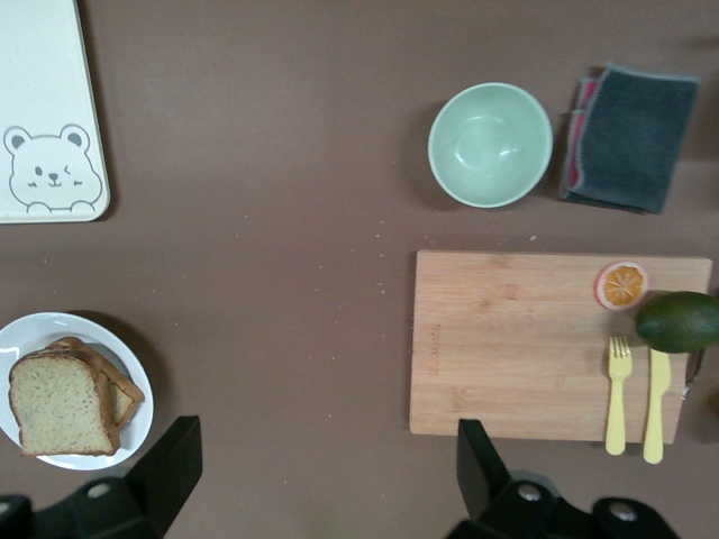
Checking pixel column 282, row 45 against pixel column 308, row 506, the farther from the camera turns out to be pixel column 308, row 506.
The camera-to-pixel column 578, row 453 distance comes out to 560 mm.
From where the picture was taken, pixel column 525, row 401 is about 535 mm away.
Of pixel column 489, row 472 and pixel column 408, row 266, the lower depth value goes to pixel column 489, row 472.
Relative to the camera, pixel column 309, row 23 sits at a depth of 464 mm.
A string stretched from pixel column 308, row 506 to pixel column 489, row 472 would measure 580 mm.
